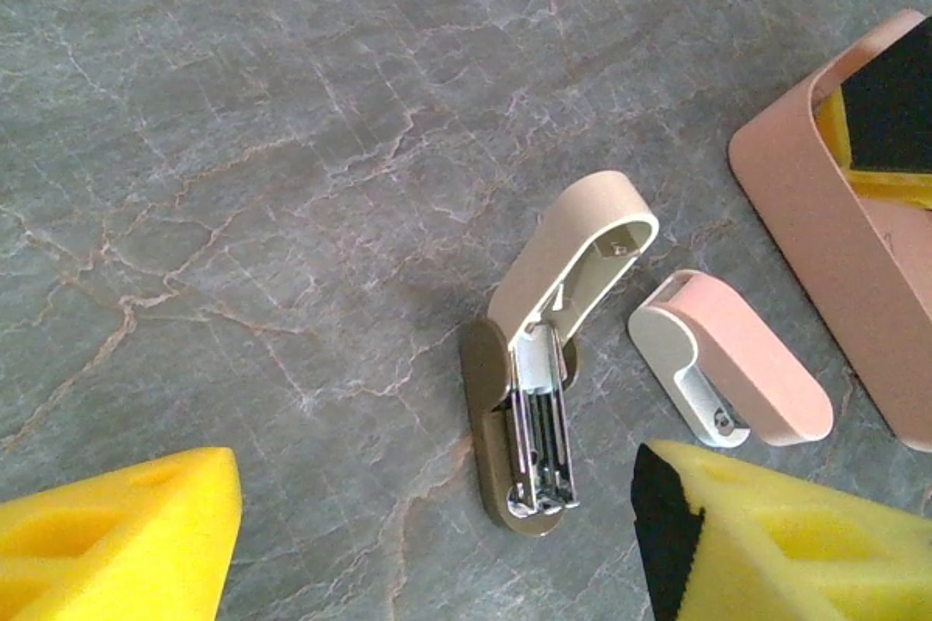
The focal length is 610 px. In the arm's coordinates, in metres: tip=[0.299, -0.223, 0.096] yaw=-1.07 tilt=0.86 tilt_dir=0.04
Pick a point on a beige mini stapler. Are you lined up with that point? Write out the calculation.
Beige mini stapler: pixel (519, 350)
Going straight down, the gripper lands at: (299, 458)
Gap right in the picture ≈ 0.058 m
Gap up in the picture ≈ 0.030 m
Picture right, in the arm's axes = (cos(yaw), sin(yaw)) = (cos(-1.07), sin(-1.07)) = (0.480, -0.877)
Picture up, in the arm's axes = (-sin(yaw), cos(yaw)) = (0.877, 0.480)
Move = gap right × picture right + gap up × picture up = 0.058 × (0.480, -0.877) + 0.030 × (0.877, 0.480) = (0.054, -0.036) m
Target = tip + move = (0.299, -0.223) + (0.054, -0.036) = (0.353, -0.259) m
Length of the move = √(0.054² + (-0.036)²) = 0.065 m
Lined up (within 0.02 m)? 0.065 ≥ 0.02, so no
